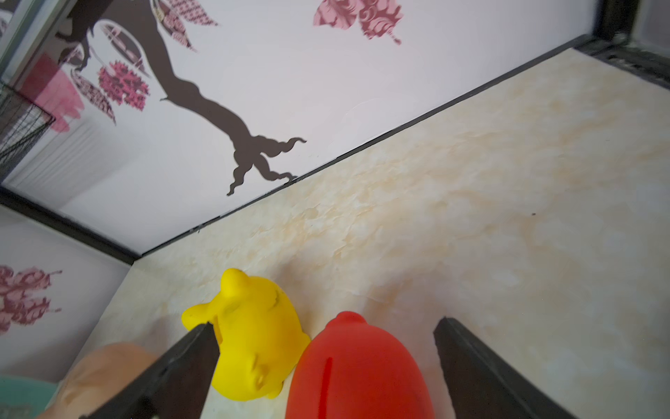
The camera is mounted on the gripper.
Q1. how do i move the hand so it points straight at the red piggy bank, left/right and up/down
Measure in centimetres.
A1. Right by 2.0 cm, then down by 6.5 cm

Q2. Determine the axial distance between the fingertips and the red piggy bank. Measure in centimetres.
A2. About 2.6 cm

